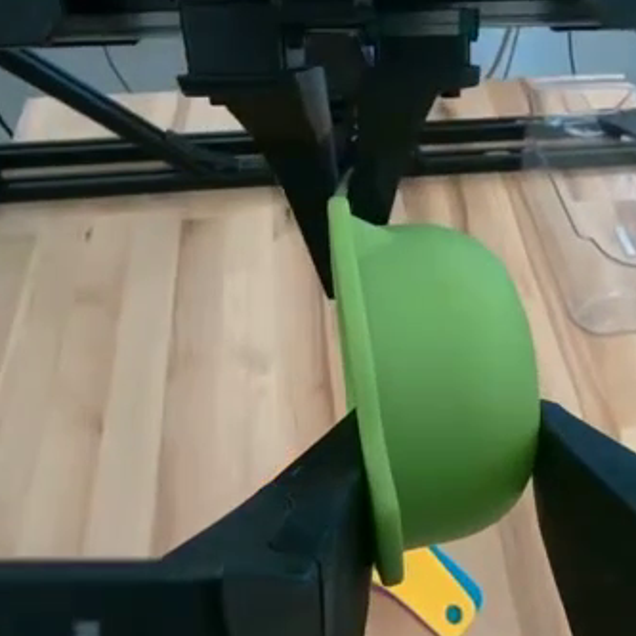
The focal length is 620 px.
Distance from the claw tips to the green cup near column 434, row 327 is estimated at 3 cm.
